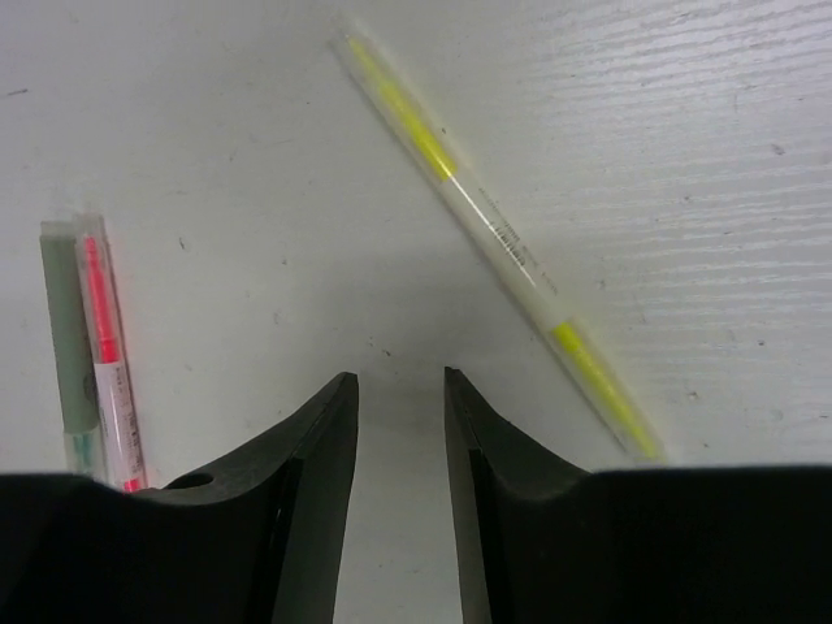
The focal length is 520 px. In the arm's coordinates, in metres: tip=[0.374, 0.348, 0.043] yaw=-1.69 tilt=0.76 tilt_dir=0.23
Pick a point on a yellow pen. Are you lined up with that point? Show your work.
Yellow pen: at (469, 202)
Where the gripper would land if lowered vertically: (412, 372)
Error right in the image ≈ 0.018 m
Error up in the image ≈ 0.051 m
Image right, in the arm's axes = (cos(yaw), sin(yaw)) = (cos(-1.69), sin(-1.69)) = (-0.119, -0.993)
Image up, in the arm's axes = (-sin(yaw), cos(yaw)) = (0.993, -0.119)
Move = error right * image right + error up * image up = 0.018 * (-0.119, -0.993) + 0.051 * (0.993, -0.119) = (0.049, -0.024) m
New position = tip + move = (0.374, 0.348) + (0.049, -0.024) = (0.423, 0.324) m
Length of the move = sqrt(0.049^2 + (-0.024)^2) = 0.055 m
Lined up (within 0.02 m)? 0.055 >= 0.02, so no
